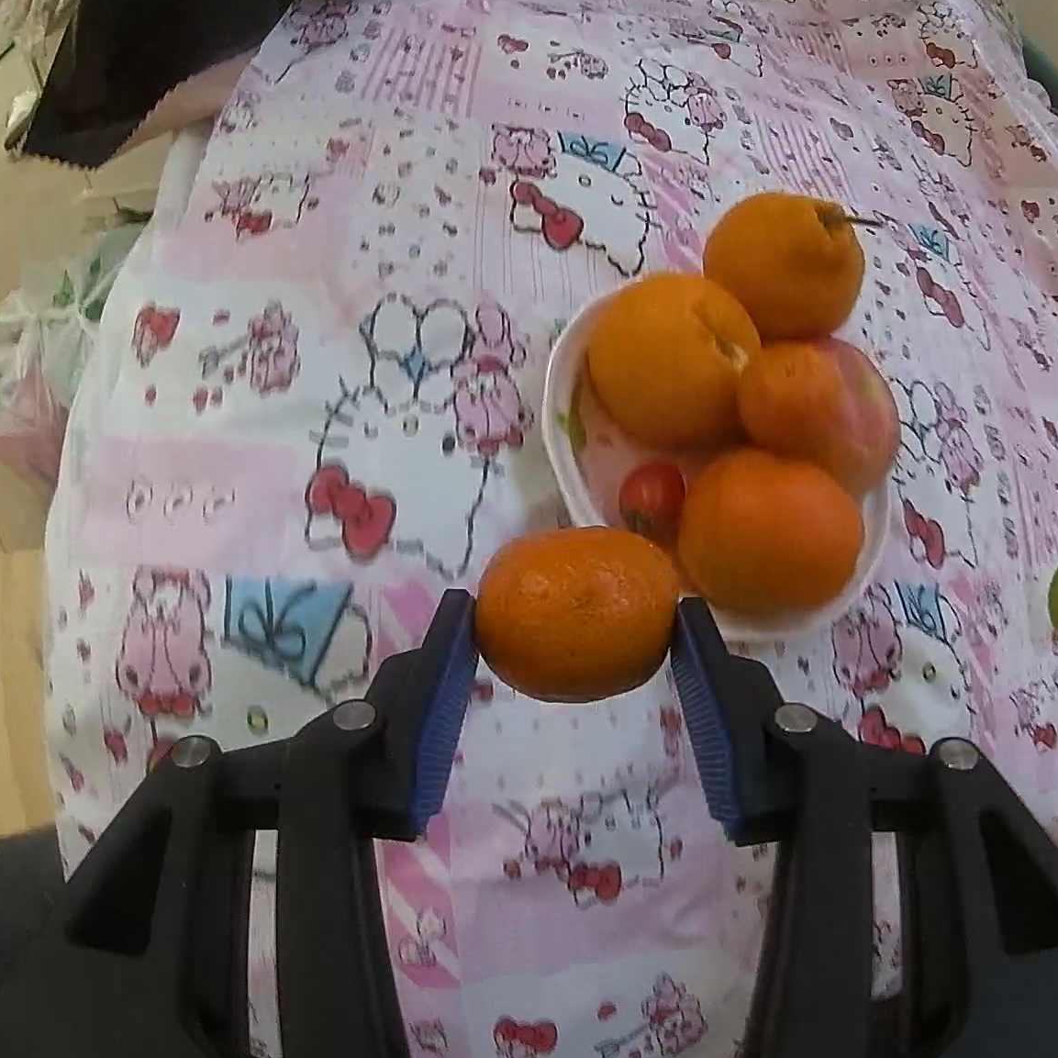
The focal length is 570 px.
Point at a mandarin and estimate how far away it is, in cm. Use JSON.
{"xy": [576, 608], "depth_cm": 10.7}
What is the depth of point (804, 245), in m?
0.225
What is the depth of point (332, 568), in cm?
20.4
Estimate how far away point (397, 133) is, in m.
0.307
